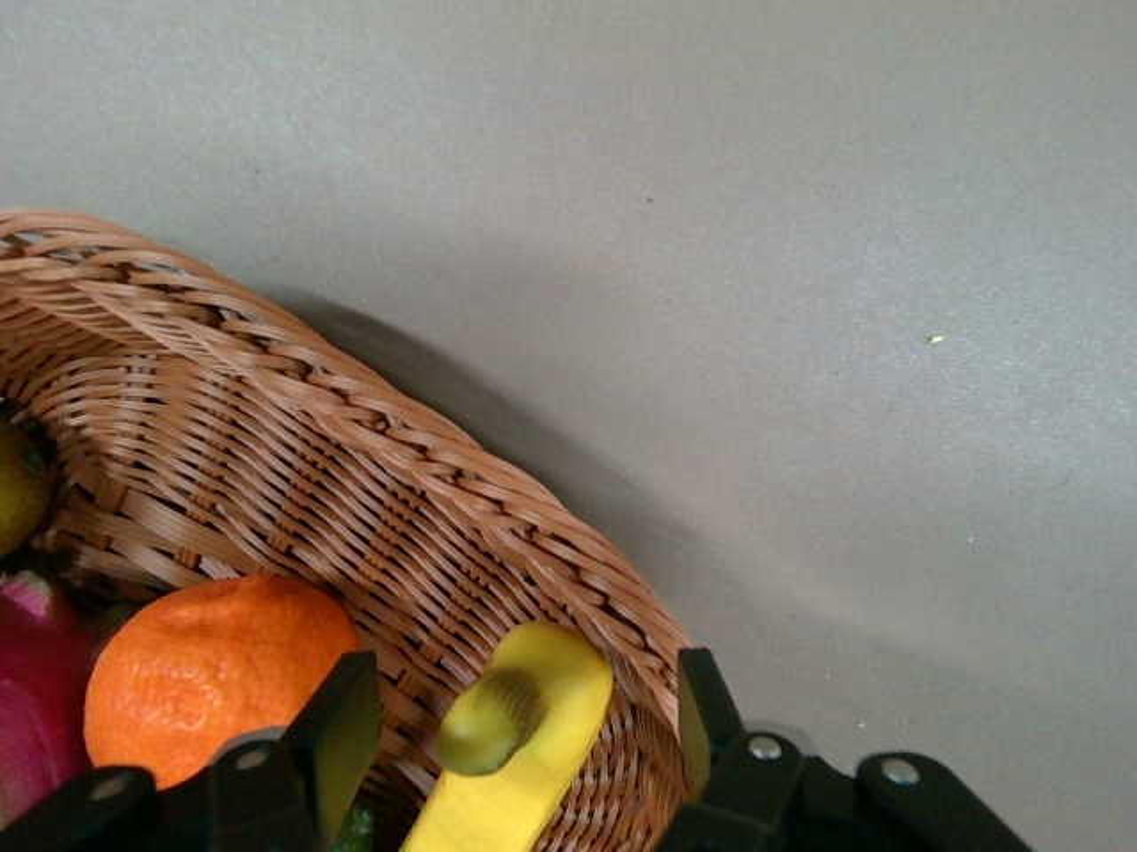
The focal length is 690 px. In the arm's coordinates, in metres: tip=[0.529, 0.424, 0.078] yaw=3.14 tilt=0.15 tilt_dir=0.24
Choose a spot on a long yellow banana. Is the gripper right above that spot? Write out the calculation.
Long yellow banana: pixel (519, 732)
Spot straight below the gripper: (527, 678)
Gap right in the picture ≈ 0.004 m
Gap up in the picture ≈ 0.005 m (as if seen from straight overhead; perspective puts the point's pixel below the landing spot)
Picture right, in the arm's axes = (cos(yaw), sin(yaw)) = (cos(3.14), sin(3.14)) = (-1.000, 0.002)
Picture up, in the arm's axes = (-sin(yaw), cos(yaw)) = (-0.002, -1.000)
Move = gap right × picture right + gap up × picture up = 0.004 × (-1.000, 0.002) + 0.005 × (-0.002, -1.000) = (-0.004, -0.005) m
Goal = tip + move = (0.529, 0.424) + (-0.004, -0.005) = (0.525, 0.419) m
Distance to move = √((-0.004)² + (-0.005)²) = 0.006 m
Lined up (within 0.02 m)? 0.006 < 0.02, so yes
